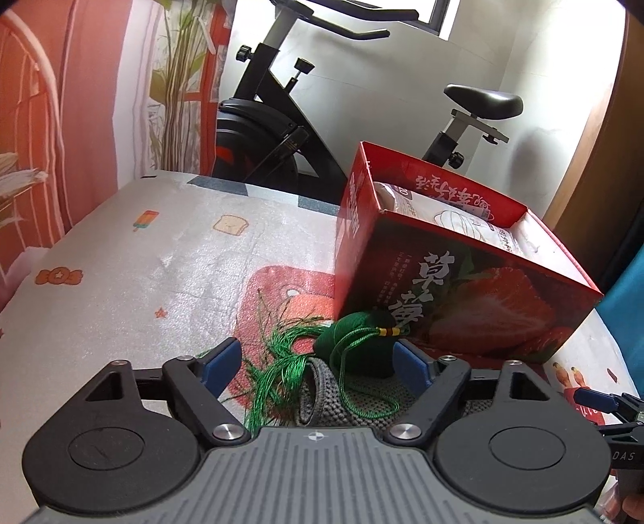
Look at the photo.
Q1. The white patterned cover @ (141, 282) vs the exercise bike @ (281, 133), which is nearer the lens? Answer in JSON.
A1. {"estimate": "white patterned cover"}

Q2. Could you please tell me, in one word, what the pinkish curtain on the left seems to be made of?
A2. Fabric

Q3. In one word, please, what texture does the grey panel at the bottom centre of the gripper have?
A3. Ridged

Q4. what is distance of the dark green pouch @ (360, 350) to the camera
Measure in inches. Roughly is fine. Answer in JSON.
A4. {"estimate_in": 8}

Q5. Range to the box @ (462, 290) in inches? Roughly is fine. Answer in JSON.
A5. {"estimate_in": 10}

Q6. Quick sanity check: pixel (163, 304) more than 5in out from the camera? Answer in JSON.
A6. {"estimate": true}

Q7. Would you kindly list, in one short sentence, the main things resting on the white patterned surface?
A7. There is an open red box, a dark green pouch with green strings, and a grey textured cloth.

